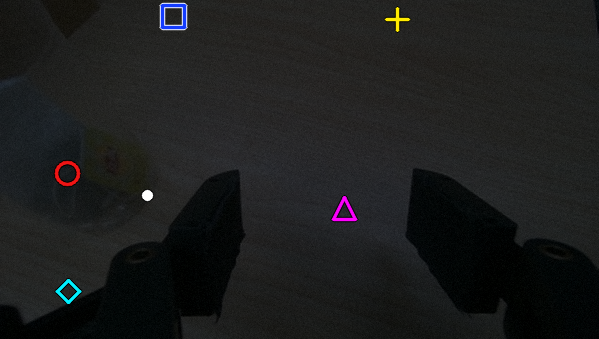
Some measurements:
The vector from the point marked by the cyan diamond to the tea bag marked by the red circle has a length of 2 inches.
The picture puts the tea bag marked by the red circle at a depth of 5 inches.
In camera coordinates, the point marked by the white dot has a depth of 6 inches.
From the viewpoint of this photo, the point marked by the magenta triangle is 5 inches away.
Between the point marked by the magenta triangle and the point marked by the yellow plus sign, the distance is 5 inches.
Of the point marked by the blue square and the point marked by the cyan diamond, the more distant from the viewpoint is the point marked by the blue square.
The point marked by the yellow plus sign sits 8 inches from the camera.
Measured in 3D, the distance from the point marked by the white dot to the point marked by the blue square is 6 inches.
